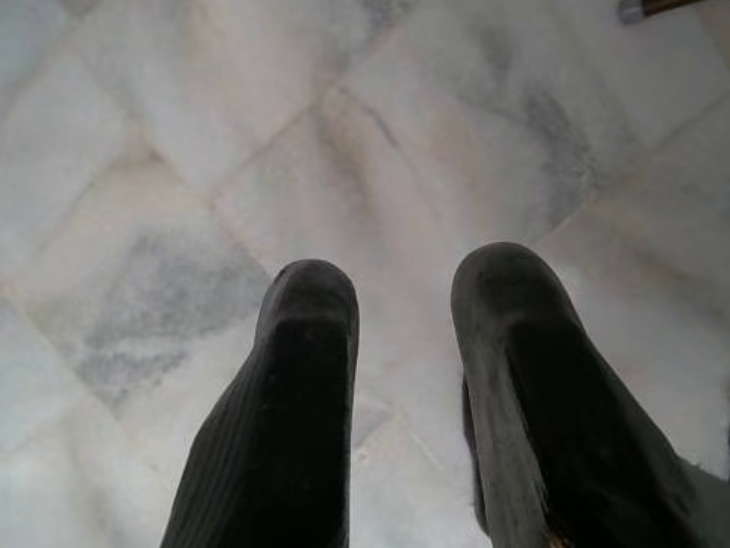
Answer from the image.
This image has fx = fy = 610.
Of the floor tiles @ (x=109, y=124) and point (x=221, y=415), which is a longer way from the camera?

floor tiles @ (x=109, y=124)

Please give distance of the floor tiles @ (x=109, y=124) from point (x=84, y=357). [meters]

0.274

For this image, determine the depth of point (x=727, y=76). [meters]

0.620

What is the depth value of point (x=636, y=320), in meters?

0.628

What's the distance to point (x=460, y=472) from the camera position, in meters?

0.644

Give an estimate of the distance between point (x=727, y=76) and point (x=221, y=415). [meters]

0.713

